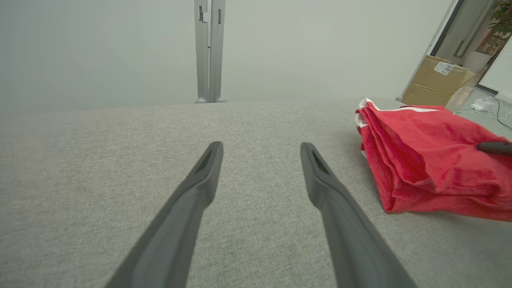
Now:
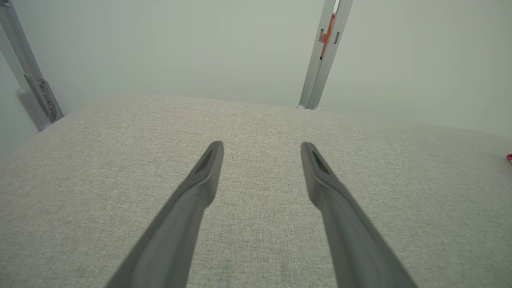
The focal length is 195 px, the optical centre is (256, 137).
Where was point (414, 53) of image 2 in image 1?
[301, 28]
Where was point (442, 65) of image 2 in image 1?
[329, 37]
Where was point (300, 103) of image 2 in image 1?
[199, 96]
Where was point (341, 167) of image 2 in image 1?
hidden
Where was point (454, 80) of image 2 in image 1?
[341, 51]
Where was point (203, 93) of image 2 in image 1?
[67, 103]
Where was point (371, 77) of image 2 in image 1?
[267, 57]
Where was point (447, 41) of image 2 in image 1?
[328, 13]
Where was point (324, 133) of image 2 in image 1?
[196, 133]
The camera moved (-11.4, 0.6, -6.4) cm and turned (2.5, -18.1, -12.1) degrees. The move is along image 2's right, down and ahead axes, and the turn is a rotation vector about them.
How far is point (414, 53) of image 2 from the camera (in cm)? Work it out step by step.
Match in image 1: (301, 28)
Lens distortion: too large to triangulate
Depth: about 62.0 cm
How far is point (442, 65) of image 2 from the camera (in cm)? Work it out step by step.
Match in image 1: (329, 37)
Lens distortion: too large to triangulate
Depth: about 63.5 cm
